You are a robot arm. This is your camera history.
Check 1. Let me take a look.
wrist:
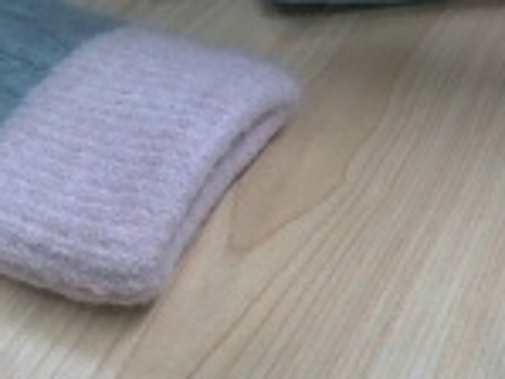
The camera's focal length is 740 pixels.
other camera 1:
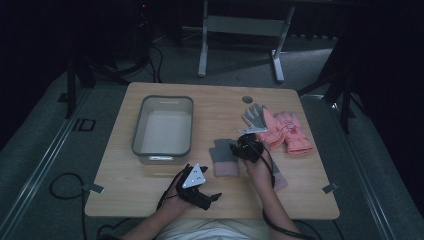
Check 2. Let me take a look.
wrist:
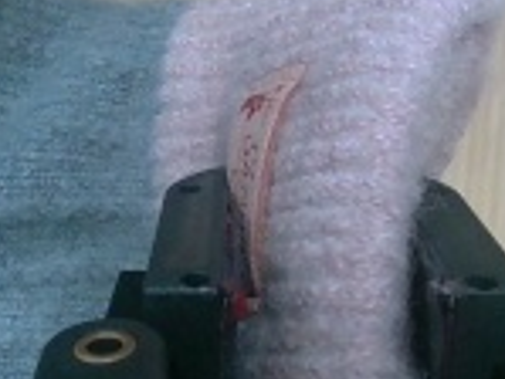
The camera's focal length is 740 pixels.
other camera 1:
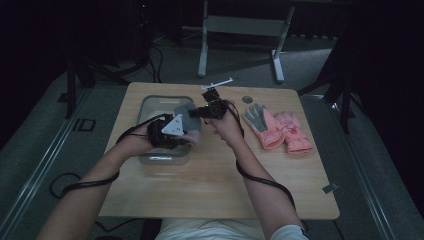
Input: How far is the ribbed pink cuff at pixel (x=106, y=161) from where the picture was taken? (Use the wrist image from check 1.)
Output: ~16 centimetres
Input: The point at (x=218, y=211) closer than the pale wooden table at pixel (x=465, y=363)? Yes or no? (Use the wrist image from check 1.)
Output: no
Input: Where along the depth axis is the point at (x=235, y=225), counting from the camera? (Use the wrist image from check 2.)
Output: ~10 centimetres
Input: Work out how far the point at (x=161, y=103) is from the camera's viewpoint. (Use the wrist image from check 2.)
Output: ~13 centimetres
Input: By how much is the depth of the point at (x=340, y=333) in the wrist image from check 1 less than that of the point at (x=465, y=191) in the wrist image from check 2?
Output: 10 centimetres
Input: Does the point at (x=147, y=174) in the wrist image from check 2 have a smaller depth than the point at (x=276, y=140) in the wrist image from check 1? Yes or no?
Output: yes
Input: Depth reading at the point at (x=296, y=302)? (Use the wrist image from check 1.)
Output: ~15 centimetres
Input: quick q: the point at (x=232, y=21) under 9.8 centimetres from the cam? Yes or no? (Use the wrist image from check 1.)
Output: no
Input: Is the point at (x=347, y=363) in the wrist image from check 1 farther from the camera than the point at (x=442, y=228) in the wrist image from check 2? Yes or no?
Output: yes
